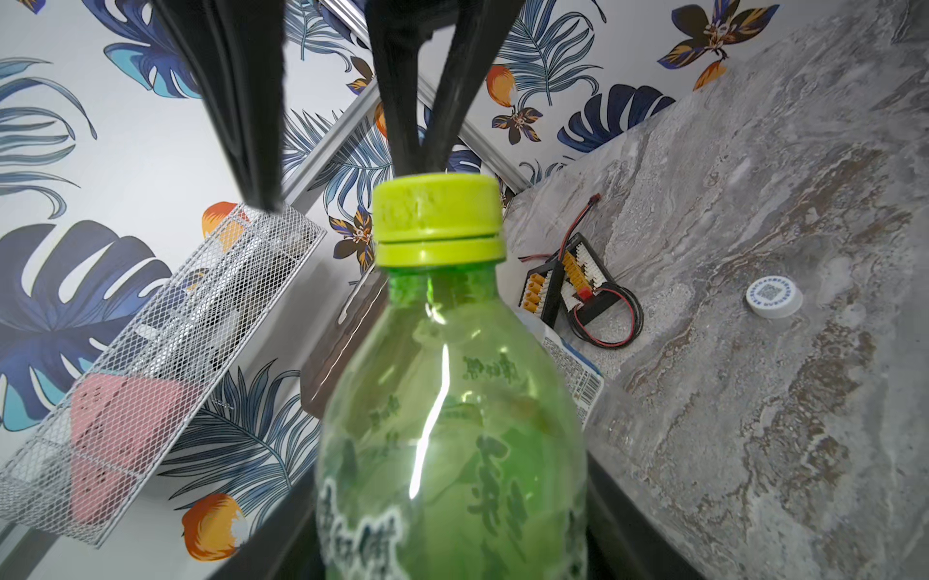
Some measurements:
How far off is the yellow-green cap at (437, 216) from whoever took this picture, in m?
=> 0.067 meters, roughly.
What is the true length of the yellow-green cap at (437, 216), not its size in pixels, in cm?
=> around 2.9 centimeters
